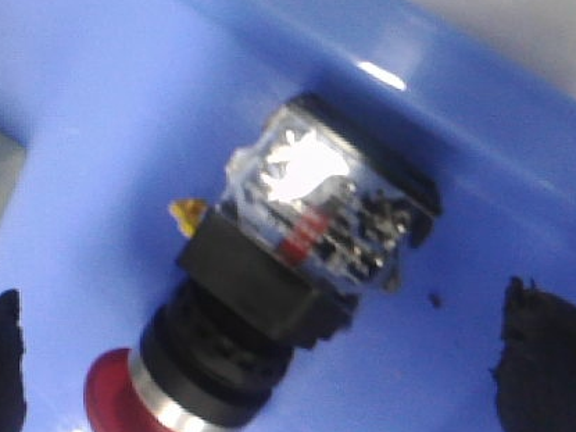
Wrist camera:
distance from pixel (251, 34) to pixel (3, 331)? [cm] ~7.5 cm
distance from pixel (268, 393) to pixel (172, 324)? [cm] ~2.4 cm
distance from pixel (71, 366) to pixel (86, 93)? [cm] ~7.3 cm
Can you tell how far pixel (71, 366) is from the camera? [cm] I'd say 18.0 cm.
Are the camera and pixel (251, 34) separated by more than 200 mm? no
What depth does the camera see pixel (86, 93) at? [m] It's 0.156 m away.
